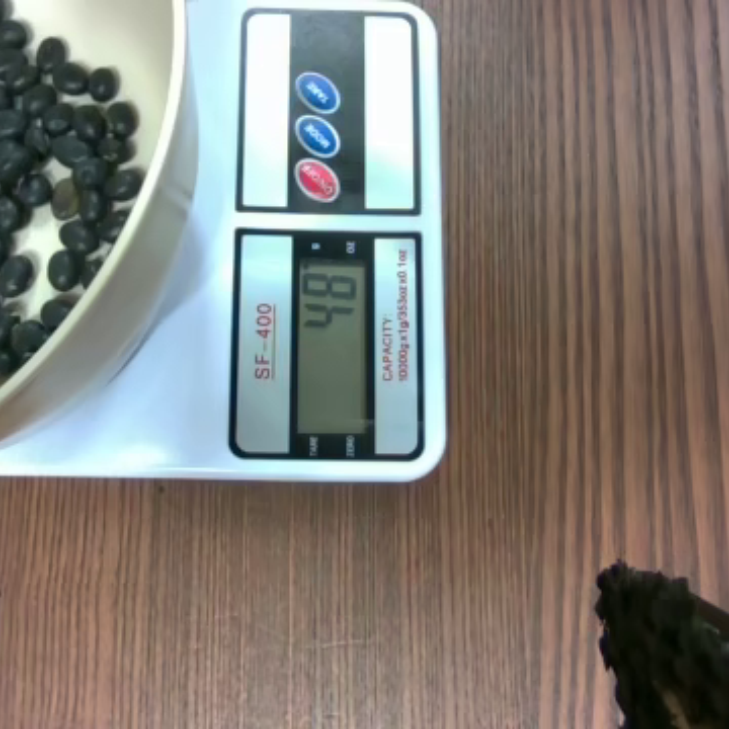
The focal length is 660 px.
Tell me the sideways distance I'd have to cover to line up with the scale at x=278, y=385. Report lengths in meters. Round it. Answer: 0.01 meters to the left
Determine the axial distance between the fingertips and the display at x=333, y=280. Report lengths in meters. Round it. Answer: roughly 0.12 meters
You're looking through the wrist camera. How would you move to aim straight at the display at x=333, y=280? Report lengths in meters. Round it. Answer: 0.01 meters to the right, 0.01 meters up
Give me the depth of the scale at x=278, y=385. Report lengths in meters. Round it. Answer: roughly 0.19 meters
